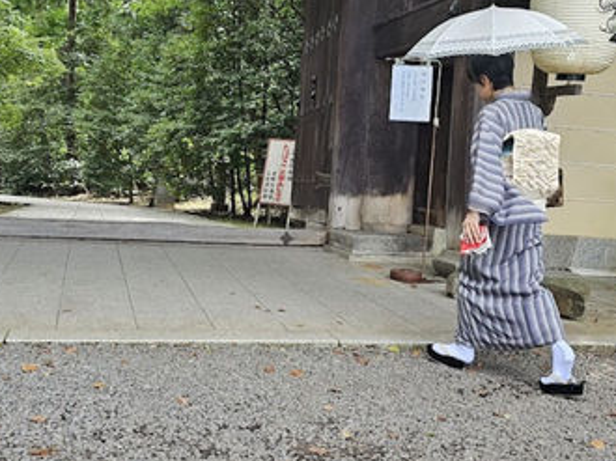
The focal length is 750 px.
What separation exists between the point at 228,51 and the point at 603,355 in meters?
10.1

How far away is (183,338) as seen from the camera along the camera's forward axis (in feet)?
15.1

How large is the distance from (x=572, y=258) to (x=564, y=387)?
5.13m

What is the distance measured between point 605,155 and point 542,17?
388cm

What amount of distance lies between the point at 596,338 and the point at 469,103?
2643 millimetres

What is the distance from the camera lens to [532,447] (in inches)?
133

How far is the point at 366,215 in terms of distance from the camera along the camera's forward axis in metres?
9.40

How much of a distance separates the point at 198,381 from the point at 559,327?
6.48 feet

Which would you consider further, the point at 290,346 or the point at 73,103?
the point at 73,103

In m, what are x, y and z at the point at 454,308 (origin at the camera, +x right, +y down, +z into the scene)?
(1.18, 0.63, 6.17)

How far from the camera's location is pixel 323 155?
32.6ft

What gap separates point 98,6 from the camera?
77.3 ft

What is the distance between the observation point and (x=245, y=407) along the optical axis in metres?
3.54

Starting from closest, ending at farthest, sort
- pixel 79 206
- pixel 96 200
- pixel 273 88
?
pixel 273 88
pixel 79 206
pixel 96 200

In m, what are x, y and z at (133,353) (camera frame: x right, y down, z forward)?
(-0.99, 0.70, 4.25)

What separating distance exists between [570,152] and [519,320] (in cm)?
515

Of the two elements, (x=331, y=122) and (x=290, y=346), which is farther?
(x=331, y=122)

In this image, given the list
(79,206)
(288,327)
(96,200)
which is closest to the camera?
(288,327)

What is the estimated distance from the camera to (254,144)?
1362 cm

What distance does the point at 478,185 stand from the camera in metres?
4.24

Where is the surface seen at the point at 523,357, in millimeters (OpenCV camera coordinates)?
(1386, 818, 4956)

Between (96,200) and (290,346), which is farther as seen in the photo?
(96,200)

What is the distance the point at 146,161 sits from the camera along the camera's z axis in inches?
676
